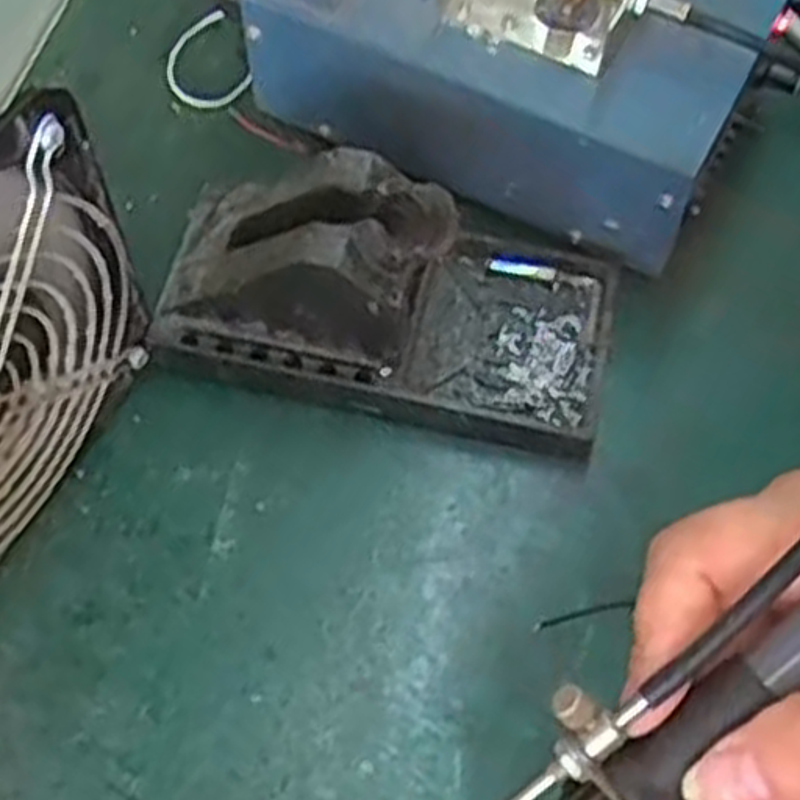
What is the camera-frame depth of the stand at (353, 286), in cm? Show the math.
Edges: (179, 244), (607, 346)
Real size across the view ~ 15.2 cm
Apparent size = sqrt((607 - 179)**2 + (346 - 244)**2) = 440 px
Focal length ~ 1190 px
Depth = focal length * real size / apparent size = 1190 * 15.2 / 440 = 41.1 cm
